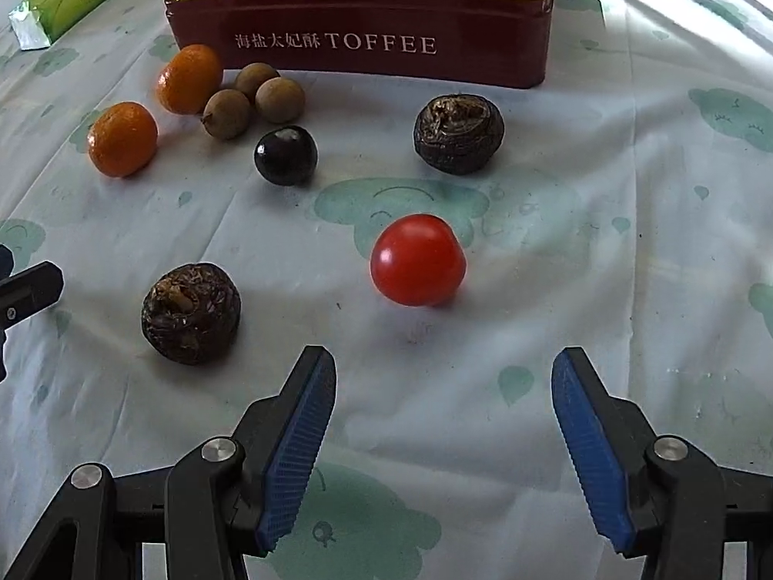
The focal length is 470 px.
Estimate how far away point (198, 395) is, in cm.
14.5
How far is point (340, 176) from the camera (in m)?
0.202
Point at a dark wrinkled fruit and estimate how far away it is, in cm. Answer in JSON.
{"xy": [190, 311], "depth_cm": 14.1}
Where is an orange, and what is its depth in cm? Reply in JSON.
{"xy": [122, 141], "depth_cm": 19.5}
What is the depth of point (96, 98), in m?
0.263
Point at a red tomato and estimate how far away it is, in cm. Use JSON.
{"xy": [416, 263], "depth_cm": 14.7}
